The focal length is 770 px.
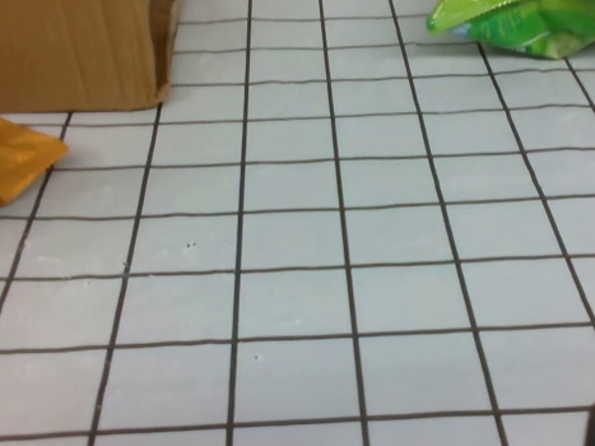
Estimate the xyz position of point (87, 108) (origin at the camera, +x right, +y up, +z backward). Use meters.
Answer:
(-0.115, 0.063, -0.436)

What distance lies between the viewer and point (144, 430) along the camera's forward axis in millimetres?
289

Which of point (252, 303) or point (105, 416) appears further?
point (252, 303)

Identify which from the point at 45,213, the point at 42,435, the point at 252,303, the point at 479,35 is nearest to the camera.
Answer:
the point at 42,435

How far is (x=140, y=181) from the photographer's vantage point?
1.303ft

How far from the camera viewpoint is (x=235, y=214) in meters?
0.378

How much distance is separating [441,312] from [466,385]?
0.126 ft

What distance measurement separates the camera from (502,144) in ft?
1.372

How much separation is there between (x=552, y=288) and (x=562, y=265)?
1.6 cm

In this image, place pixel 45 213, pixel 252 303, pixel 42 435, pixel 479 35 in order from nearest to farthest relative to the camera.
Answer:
pixel 42 435 → pixel 252 303 → pixel 45 213 → pixel 479 35

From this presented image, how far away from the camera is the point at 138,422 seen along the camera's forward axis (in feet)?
0.959

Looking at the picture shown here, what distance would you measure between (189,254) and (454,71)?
8.39 inches

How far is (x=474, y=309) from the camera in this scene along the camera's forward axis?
33.2cm

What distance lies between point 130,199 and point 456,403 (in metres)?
0.189

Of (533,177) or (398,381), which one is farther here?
(533,177)

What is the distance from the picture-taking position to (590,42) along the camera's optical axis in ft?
1.537

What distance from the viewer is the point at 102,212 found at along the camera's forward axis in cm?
37.9

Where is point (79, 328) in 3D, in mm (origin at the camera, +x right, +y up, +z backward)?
(-91, -44, -327)

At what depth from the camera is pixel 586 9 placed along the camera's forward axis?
0.450 meters

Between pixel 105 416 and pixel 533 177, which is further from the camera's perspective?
pixel 533 177

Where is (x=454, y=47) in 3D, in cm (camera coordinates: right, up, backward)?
(10.0, 11.1, -49.3)

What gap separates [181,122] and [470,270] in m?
0.184

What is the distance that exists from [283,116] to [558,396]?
0.722 feet
